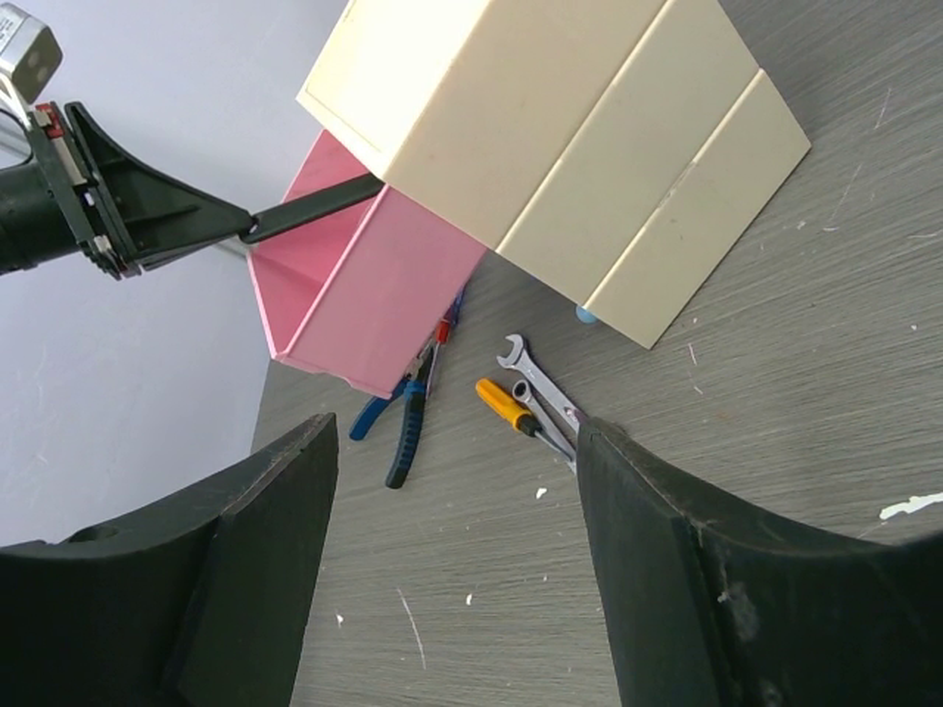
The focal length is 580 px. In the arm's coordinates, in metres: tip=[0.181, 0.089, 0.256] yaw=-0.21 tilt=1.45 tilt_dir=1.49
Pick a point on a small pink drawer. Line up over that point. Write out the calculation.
Small pink drawer: pixel (355, 286)
Where the gripper would land: (815, 559)
Error right in the picture ≈ -0.109 m
Error up in the picture ≈ 0.121 m
Picture right, in the arm's axes = (cos(yaw), sin(yaw)) = (cos(-0.21), sin(-0.21)) = (0.978, -0.208)
Picture up, in the arm's axes = (-sin(yaw), cos(yaw)) = (0.208, 0.978)
Move = error right × picture right + error up × picture up = -0.109 × (0.978, -0.208) + 0.121 × (0.208, 0.978) = (-0.081, 0.141) m
Target = tip + move = (0.181, 0.089) + (-0.081, 0.141) = (0.100, 0.230) m
Length of the move = √((-0.081)² + 0.141²) = 0.163 m
Lined up before the move (within 0.02 m)? 0.163 ≥ 0.02, so no
